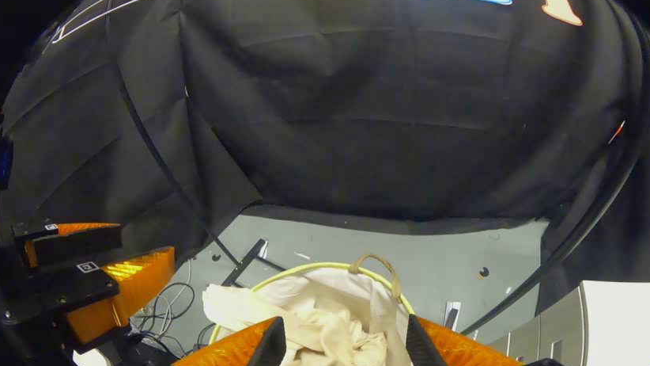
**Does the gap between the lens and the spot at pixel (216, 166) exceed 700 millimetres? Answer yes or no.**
Yes

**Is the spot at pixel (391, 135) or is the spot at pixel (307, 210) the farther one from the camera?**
The spot at pixel (307, 210)

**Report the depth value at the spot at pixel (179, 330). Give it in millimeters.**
800 millimetres

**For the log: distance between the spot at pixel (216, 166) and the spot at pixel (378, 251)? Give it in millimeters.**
799 millimetres

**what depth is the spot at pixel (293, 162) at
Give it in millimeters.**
976 millimetres

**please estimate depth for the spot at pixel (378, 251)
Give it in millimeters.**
985 millimetres

